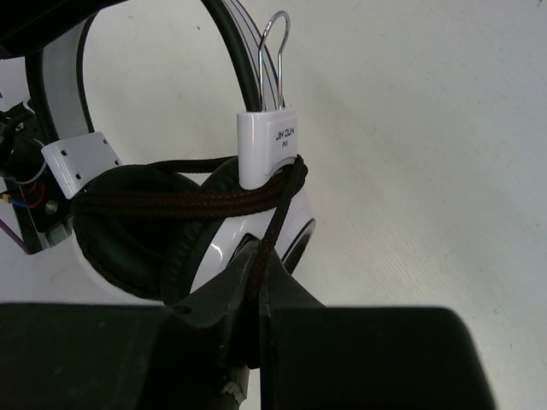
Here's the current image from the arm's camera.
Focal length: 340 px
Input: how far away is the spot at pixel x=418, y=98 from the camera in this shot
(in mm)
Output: The depth is 372 mm.
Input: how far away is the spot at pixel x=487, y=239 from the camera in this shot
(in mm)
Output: The depth is 328 mm.
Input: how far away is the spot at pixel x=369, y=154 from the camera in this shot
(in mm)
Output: The depth is 372 mm.
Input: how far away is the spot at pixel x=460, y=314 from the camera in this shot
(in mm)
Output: The depth is 321 mm.
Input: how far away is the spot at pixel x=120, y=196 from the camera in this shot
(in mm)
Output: The depth is 169 mm.
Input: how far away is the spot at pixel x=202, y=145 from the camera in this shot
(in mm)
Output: The depth is 424 mm.
